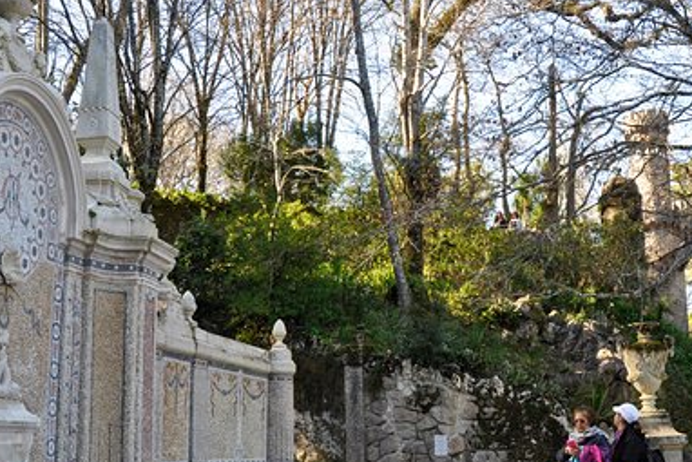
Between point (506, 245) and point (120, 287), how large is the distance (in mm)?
11490

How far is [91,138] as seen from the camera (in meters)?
10.4

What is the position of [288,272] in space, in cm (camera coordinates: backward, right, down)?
(-2124, -119, 88)

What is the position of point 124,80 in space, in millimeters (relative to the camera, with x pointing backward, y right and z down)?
(-23073, -4916, -3331)

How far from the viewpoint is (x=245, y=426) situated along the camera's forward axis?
14.1m

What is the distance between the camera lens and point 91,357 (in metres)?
9.57

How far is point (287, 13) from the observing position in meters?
30.3

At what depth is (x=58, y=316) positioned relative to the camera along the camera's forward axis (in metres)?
9.18

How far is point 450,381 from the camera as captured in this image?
64.5 ft

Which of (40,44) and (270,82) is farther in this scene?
(270,82)

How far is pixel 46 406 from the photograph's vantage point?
8873 mm

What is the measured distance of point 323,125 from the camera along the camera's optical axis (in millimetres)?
30117

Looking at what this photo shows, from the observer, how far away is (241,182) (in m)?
27.7

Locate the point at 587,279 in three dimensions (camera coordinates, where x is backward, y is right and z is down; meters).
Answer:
(-18.05, 4.41, 0.89)

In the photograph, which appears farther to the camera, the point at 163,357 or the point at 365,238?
the point at 365,238

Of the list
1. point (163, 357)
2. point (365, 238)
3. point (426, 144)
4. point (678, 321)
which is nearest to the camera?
point (163, 357)

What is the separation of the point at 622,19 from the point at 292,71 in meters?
19.5

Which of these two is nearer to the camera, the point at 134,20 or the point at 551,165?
the point at 551,165

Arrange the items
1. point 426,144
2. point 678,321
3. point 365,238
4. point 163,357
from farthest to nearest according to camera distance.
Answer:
point 678,321 > point 426,144 > point 365,238 > point 163,357

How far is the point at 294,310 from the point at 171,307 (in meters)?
9.46

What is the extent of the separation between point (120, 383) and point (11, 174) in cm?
238

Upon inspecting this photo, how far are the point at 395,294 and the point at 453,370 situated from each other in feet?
11.4

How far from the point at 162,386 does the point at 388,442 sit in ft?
30.0
